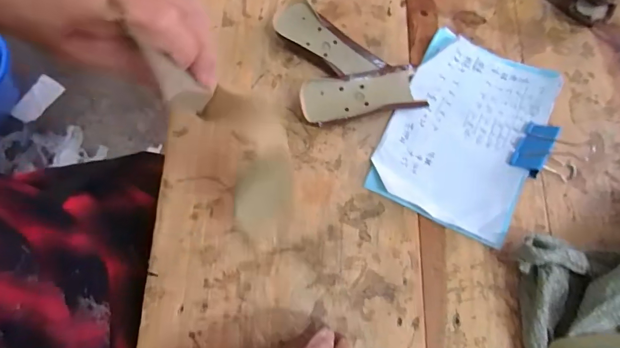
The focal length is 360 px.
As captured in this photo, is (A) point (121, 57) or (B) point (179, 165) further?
(B) point (179, 165)

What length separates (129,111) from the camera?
1138 millimetres

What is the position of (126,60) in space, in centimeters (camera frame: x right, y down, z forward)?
(-10.3, -6.3, 20.4)

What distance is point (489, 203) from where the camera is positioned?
1.096 feet

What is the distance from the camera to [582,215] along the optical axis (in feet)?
1.114

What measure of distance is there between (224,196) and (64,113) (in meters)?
1.054

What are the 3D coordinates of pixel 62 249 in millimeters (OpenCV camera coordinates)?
(-200, 61, 294)

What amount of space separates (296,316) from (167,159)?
0.182 metres

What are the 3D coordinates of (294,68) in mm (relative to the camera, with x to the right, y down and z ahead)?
(-16, -107, 369)

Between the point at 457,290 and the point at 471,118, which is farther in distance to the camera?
the point at 471,118

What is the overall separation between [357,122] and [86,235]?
10.53 inches

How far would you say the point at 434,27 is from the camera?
388 mm

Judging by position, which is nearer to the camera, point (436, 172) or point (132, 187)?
point (436, 172)

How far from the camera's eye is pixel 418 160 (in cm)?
34.7

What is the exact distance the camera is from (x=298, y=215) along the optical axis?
32.9cm

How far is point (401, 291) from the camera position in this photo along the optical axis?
1.026 ft

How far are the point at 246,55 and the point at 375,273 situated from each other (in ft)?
0.805

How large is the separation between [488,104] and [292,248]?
240 millimetres

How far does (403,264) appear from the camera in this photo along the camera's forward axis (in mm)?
320

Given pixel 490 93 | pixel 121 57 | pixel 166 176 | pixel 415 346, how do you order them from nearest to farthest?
pixel 121 57 < pixel 415 346 < pixel 166 176 < pixel 490 93

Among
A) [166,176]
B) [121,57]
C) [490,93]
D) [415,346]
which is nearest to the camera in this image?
[121,57]

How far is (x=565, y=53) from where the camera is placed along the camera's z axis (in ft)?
1.275

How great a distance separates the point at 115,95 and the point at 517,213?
3.838ft
